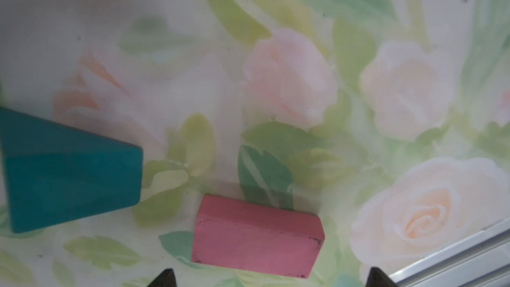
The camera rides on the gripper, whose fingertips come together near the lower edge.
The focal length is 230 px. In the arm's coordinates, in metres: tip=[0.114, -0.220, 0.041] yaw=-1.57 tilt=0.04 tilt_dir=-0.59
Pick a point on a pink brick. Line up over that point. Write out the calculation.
Pink brick: at (255, 235)
Going straight down, the gripper lands at: (273, 254)
Gap right in the image ≈ -0.008 m
Gap up in the image ≈ 0.011 m
Image right, in the arm's axes = (cos(yaw), sin(yaw)) = (cos(-1.57), sin(-1.57)) = (0.001, -1.000)
Image up, in the arm's axes = (-sin(yaw), cos(yaw)) = (1.000, 0.001)
Move = gap right * image right + gap up * image up = -0.008 * (0.001, -1.000) + 0.011 * (1.000, 0.001) = (0.011, 0.008) m
New position = tip + move = (0.114, -0.220) + (0.011, 0.008) = (0.125, -0.212) m
Distance to move = sqrt(0.011^2 + 0.008^2) = 0.014 m
Lined up before the move (within 0.02 m)? 0.014 < 0.02, so yes
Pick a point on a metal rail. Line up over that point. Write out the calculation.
Metal rail: at (481, 239)
Going straight down, the gripper lands at: (273, 254)
Gap right in the image ≈ 0.123 m
Gap up in the image ≈ -0.013 m, after correcting for the viewing angle (in raw pixels, the point is above the landing spot)
Image right, in the arm's axes = (cos(yaw), sin(yaw)) = (cos(-1.57), sin(-1.57)) = (0.001, -1.000)
Image up, in the arm's axes = (-sin(yaw), cos(yaw)) = (1.000, 0.001)
Move = gap right * image right + gap up * image up = 0.123 * (0.001, -1.000) + (-0.013) * (1.000, 0.001) = (-0.013, -0.123) m
New position = tip + move = (0.114, -0.220) + (-0.013, -0.123) = (0.101, -0.343) m
Distance to move = sqrt((-0.013)^2 + (-0.123)^2) = 0.124 m
Lined up before the move (within 0.02 m)? 0.124 >= 0.02, so no
